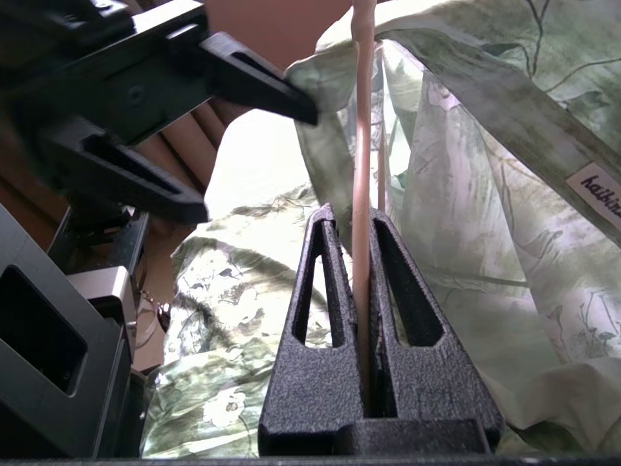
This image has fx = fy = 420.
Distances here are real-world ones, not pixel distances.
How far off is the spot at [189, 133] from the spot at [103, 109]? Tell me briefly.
Approximately 57.7 inches.

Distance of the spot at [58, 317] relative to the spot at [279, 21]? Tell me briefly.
Straight line: 54.4 inches.

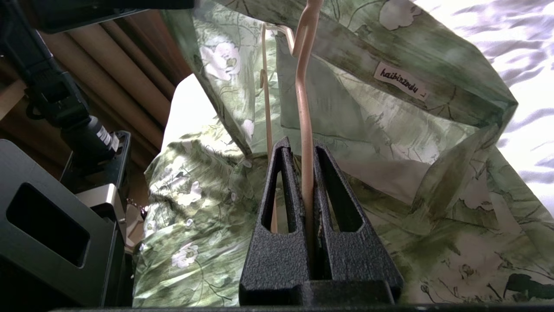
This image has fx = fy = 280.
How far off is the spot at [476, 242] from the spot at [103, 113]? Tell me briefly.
Approximately 64.8 inches.

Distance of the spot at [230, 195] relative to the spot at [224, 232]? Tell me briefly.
Straight line: 2.4 inches.

